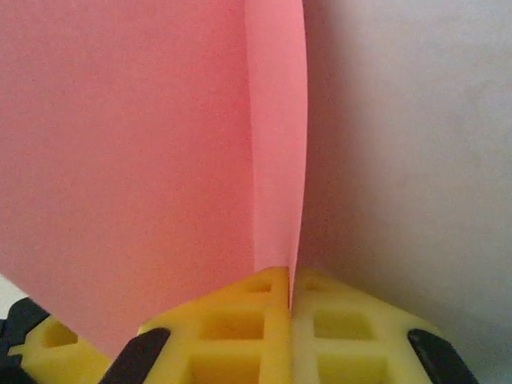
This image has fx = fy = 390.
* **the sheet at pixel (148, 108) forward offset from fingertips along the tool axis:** 0.021 m
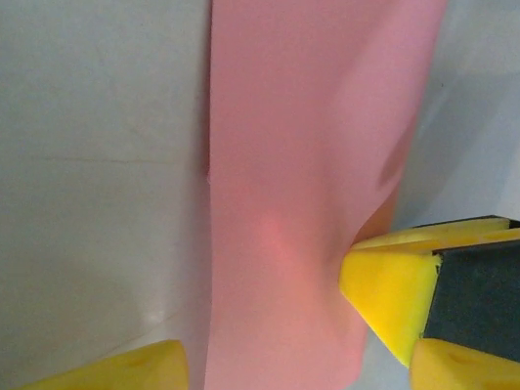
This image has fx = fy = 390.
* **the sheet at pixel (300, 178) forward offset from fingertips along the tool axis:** 0.045 m
